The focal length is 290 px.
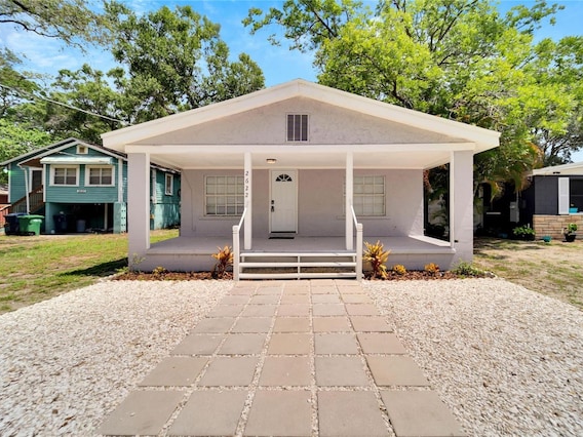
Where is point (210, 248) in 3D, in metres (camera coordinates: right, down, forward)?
(-2.01, 0.76, 7.32)

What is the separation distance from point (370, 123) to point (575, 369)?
18.6 ft

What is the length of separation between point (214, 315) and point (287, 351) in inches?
63.4

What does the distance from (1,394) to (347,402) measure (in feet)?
9.91

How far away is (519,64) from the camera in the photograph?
37.4 feet

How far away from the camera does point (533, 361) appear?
3015 millimetres

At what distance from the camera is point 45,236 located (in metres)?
14.8

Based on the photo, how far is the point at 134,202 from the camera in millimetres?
7024

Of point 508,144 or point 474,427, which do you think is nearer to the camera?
point 474,427

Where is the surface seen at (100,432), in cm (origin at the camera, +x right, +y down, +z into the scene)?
(-137, 154, 212)

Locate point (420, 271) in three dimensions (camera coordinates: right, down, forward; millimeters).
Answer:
(3066, 1260, 6857)

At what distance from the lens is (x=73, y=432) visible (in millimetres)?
2139

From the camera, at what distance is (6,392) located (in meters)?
2.64

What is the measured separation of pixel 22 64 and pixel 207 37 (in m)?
12.9

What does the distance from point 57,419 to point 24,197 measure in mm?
19814

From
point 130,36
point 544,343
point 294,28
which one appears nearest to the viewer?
point 544,343

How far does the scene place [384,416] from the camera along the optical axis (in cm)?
222

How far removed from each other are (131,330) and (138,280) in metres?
2.86

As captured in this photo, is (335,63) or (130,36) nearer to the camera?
(335,63)

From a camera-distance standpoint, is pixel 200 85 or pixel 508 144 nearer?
pixel 508 144

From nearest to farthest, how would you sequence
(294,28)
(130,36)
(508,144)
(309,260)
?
(309,260) → (508,144) → (294,28) → (130,36)

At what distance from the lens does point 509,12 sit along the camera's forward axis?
12.2 metres

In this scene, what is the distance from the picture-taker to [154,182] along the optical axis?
17667 mm
